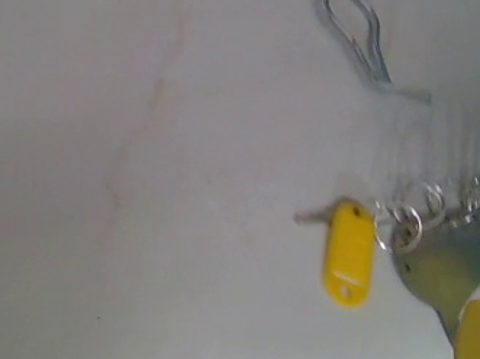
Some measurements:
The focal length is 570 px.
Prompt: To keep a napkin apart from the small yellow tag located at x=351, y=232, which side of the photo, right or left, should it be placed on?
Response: left

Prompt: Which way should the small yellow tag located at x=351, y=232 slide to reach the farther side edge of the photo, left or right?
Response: left

